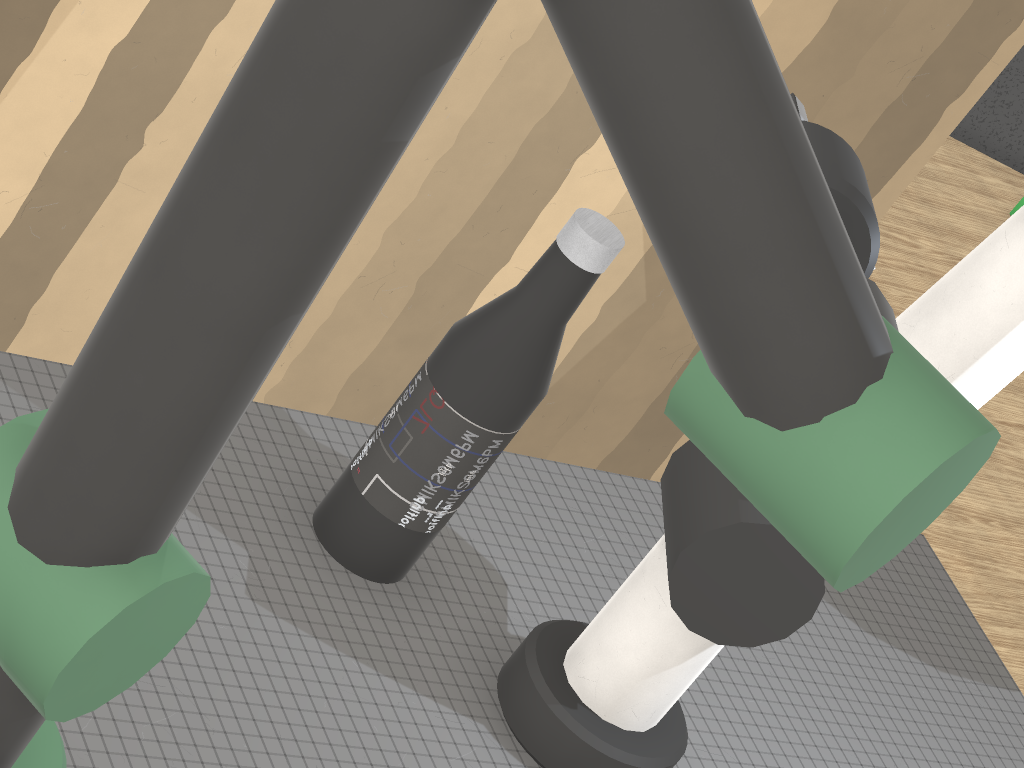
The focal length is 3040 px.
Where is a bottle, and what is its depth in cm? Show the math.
Pixel: (460, 410)
Edge pixels: (343, 566), (606, 218)
Span in pixels = sqrt((606 - 343)**2 + (566 - 218)**2) = 436 px
Real span ~ 23.6 cm
Depth = focal length * real span / span in pixels = 3040 * 23.6 / 436 = 164.6 cm
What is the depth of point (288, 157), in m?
1.065
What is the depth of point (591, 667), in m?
1.562
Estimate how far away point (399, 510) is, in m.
1.577
